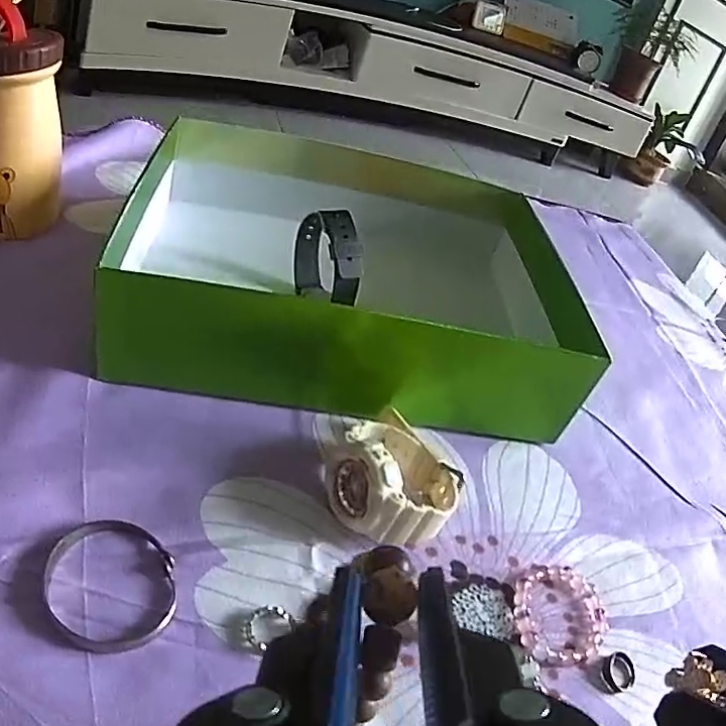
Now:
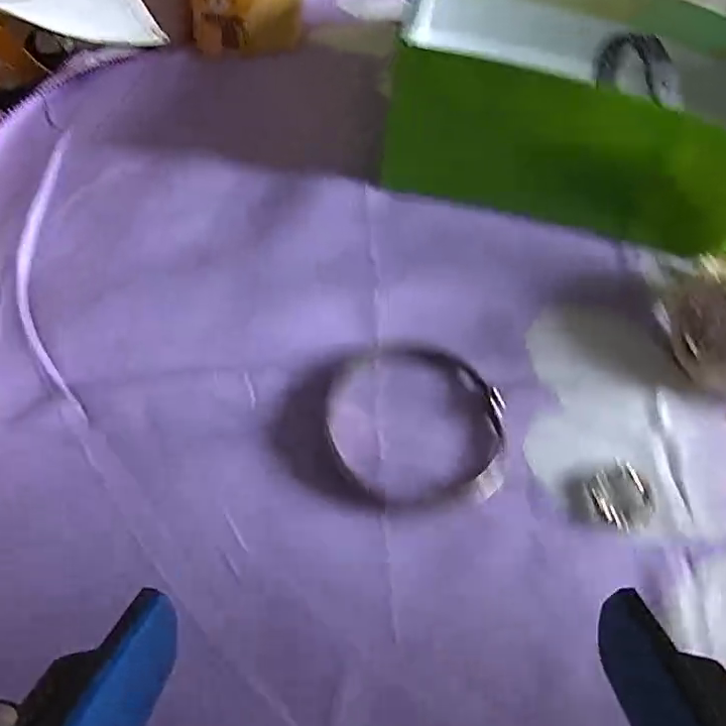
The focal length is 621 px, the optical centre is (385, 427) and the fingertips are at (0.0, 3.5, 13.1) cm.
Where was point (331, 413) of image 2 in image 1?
[49, 579]
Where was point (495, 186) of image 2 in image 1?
[188, 372]
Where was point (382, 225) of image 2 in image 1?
[95, 412]
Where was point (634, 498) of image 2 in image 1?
[281, 628]
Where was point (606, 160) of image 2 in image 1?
[288, 341]
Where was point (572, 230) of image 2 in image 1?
[255, 402]
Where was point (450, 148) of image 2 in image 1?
[144, 347]
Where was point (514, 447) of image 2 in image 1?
[185, 597]
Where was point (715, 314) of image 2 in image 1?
[357, 476]
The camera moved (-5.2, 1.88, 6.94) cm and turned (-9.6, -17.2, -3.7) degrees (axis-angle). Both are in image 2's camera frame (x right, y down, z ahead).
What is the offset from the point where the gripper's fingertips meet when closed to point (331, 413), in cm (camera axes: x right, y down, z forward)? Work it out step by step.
Match in image 1: (49, 579)
Lens distortion: too large to triangulate
Estimated depth ≈ 19.8 cm
Right of the camera = (x - centre x) * depth / focal length = (331 - 385) * 19.8 / 621 = -1.7 cm
Down from the camera = (y - centre y) * depth / focal length = (413 - 427) * 19.8 / 621 = -0.4 cm
Offset = (right, down, depth) - fingertips = (-1.7, -0.4, 19.8) - (0.0, 3.5, 13.1) = (-1.7, -3.9, 6.7) cm
Is that point where the fingertips would close? no
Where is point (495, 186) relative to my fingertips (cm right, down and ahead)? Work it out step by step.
Match in image 1: (188, 372)
Lens distortion: too large to triangulate
Estimated depth ≈ 24.9 cm
Right of the camera ≈ 4.7 cm
Down from the camera ≈ -10.3 cm
Offset = (right, down, depth) - fingertips = (4.7, -10.3, 24.9) - (0.0, 3.5, 13.1) = (4.7, -13.8, 11.8) cm
Is that point where the fingertips would close? no
